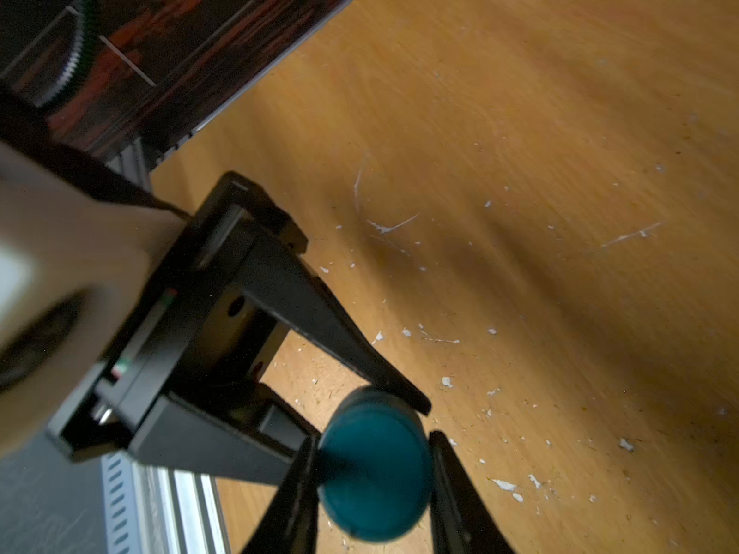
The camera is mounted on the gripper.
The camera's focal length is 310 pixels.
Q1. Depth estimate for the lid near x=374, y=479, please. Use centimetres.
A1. 8.2

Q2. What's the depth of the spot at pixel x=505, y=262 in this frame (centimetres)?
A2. 26.3

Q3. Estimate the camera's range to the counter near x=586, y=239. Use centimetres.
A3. 24.8

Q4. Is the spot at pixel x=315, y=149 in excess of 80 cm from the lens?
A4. no

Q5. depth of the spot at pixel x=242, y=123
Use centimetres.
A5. 43.2

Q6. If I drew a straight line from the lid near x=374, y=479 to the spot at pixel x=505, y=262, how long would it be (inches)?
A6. 8.7

